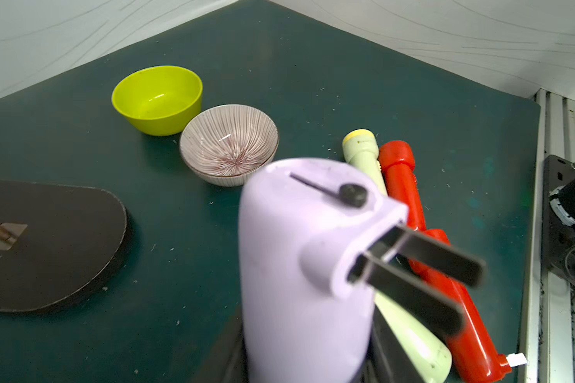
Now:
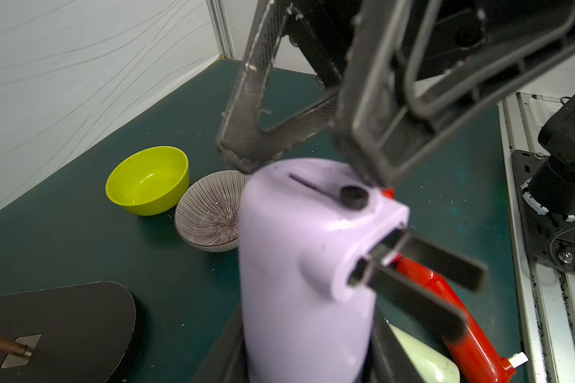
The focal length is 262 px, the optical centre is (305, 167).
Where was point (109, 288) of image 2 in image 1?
[102, 196]
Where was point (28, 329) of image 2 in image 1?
[15, 217]
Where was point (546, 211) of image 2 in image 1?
[572, 222]
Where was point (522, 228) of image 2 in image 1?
[542, 234]
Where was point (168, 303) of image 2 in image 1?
[160, 225]
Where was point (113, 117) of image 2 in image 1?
[130, 29]
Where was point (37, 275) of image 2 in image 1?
[32, 168]
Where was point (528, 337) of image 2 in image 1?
[526, 341]
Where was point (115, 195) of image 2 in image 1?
[120, 104]
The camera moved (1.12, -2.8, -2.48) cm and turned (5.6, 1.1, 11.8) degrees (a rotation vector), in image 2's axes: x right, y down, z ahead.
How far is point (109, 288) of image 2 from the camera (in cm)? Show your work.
In image 1: (102, 196)
Lens distortion: small, but non-square pixels can throw off triangulation
Depth ~ 30.1 cm
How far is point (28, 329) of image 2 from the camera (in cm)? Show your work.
In image 1: (15, 217)
Lens distortion: small, but non-square pixels can throw off triangulation
Depth ~ 27.6 cm
